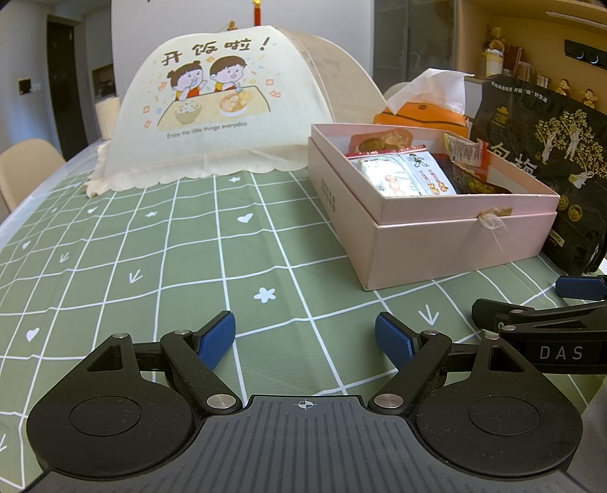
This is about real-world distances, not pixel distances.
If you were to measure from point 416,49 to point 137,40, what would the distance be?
1.753m

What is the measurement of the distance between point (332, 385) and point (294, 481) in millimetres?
97

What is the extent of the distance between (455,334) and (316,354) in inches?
3.41

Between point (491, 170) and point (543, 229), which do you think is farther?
point (491, 170)

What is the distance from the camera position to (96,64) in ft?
8.007

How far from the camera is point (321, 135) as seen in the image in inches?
9.96

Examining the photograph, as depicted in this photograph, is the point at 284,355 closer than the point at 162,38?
Yes

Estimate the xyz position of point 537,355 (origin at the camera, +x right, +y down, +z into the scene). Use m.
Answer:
(0.103, 0.046, 0.087)

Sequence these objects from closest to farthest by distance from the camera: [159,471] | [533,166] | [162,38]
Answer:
[159,471] → [533,166] → [162,38]

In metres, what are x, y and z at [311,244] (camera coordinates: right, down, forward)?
(0.005, -0.006, 0.227)

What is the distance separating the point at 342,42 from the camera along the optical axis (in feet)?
5.223

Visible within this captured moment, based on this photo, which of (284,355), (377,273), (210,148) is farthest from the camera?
(210,148)

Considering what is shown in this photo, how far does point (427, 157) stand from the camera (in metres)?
0.226

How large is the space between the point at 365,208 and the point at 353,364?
0.092m

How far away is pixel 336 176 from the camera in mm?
218

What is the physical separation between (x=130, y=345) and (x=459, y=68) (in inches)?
62.26

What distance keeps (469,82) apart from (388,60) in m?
0.759

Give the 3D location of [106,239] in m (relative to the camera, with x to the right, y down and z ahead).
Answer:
(-0.200, -0.012, 0.234)

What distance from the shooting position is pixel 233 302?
175 mm

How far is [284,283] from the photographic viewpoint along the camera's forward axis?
0.190 meters

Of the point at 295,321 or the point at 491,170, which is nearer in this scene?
the point at 295,321

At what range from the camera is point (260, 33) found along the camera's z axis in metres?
0.360

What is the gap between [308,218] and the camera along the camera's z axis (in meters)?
0.259
